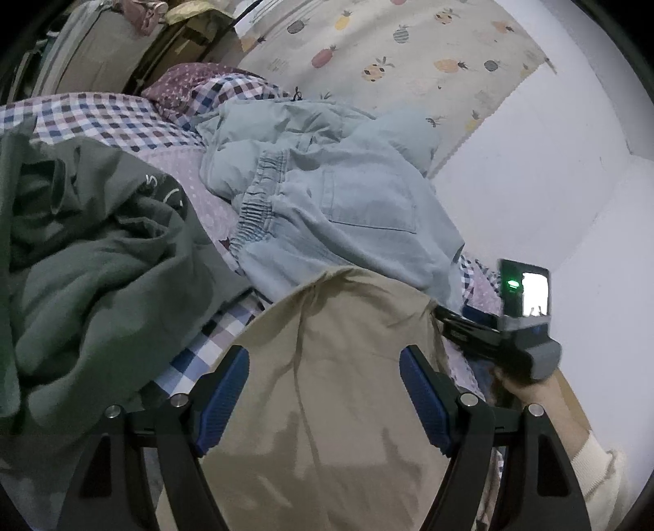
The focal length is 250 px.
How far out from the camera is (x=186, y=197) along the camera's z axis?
268 mm

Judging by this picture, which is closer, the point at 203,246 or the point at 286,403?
the point at 286,403

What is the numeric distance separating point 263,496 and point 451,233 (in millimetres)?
540

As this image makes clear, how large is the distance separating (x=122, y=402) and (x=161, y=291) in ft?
0.29

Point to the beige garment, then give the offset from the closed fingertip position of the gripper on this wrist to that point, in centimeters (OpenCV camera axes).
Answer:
(327, 388), offset (0.6, 7.9, 12.6)

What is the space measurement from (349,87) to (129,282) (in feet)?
3.94

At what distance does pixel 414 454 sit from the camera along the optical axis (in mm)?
244

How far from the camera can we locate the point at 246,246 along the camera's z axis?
31.1 cm

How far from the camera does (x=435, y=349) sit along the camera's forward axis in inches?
13.65

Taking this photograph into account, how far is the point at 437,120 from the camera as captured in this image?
0.91 meters

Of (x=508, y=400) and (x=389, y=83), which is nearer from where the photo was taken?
(x=508, y=400)

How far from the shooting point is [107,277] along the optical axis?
0.12 meters

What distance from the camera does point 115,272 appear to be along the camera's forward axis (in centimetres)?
13.1

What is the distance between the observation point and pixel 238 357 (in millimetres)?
99

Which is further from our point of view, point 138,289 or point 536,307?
point 536,307

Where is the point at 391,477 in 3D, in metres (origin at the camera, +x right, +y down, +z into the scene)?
(0.079, 0.219, 0.214)

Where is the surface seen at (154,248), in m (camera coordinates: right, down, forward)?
(-0.135, -0.029, 0.170)

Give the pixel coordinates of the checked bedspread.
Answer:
[102, 118]

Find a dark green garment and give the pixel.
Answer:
(90,253)

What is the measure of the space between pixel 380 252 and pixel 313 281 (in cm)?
12.8
